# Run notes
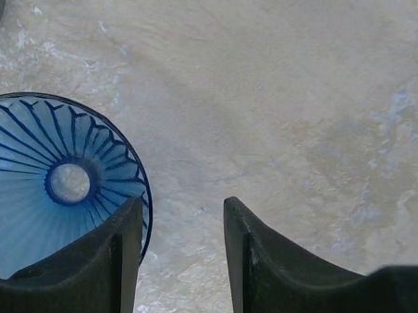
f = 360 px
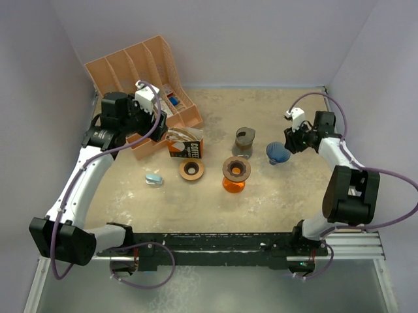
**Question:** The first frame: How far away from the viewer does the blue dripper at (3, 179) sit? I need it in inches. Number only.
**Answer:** 7.6

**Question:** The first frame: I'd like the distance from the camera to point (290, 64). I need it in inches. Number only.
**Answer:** 8.9

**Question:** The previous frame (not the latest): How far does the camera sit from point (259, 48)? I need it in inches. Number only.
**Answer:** 8.8

